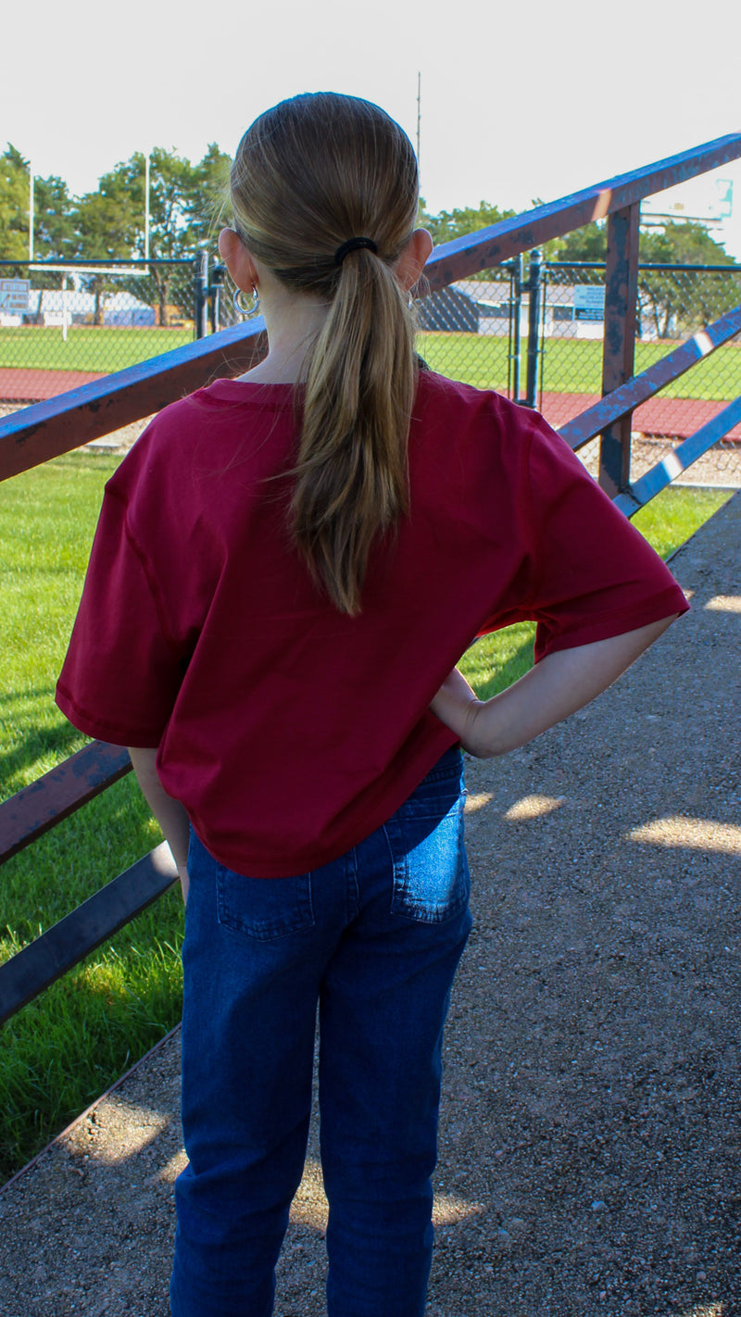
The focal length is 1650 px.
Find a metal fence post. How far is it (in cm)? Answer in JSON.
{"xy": [618, 342], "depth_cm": 314.6}
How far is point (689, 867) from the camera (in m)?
2.66
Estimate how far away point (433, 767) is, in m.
1.60
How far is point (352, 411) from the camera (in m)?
1.44
